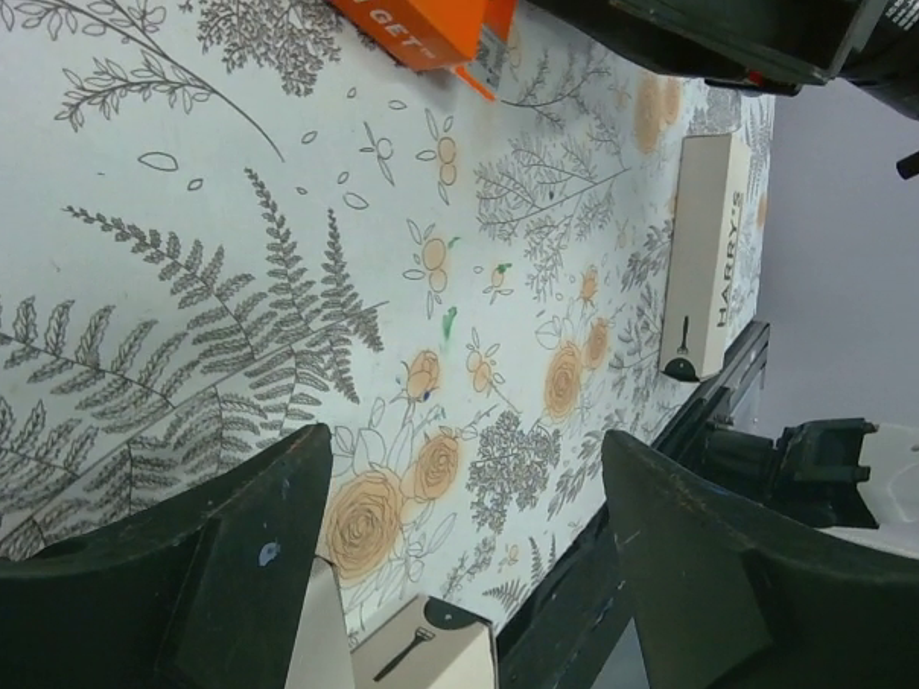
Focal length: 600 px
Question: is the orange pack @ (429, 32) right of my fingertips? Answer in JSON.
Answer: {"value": false}

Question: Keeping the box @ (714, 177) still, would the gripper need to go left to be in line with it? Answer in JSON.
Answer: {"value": false}

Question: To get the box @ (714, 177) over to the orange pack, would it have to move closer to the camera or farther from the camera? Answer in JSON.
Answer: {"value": "closer"}

